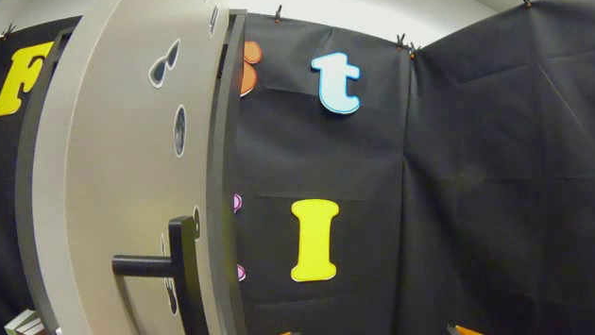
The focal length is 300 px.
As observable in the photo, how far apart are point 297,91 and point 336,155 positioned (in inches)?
11.39

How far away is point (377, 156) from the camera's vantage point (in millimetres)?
1060

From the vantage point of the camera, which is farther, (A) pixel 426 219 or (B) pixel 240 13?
(A) pixel 426 219

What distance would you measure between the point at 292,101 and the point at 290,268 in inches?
25.47

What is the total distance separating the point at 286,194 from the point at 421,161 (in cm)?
48.5

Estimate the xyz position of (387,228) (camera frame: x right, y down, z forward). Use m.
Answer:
(0.323, 0.255, 1.048)

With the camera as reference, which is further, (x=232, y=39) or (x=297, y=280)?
(x=297, y=280)

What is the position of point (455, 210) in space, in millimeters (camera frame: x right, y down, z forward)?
(474, 147, 822)

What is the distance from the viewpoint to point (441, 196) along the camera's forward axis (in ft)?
2.926

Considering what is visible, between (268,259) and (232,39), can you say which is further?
(268,259)

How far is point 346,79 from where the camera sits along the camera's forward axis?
105.3 cm

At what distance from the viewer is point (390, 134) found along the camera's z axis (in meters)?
1.073

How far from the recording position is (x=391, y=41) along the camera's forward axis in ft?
3.595

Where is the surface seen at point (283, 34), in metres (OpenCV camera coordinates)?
(-0.081, -0.566, 1.035)

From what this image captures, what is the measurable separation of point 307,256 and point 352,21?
107.1 centimetres

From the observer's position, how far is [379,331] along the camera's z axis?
39.67 inches

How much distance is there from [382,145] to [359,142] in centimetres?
8.9

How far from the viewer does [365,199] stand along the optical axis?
1040 mm

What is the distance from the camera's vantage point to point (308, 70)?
1.034 meters

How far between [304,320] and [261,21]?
1276 millimetres

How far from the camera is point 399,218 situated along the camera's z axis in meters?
1.061
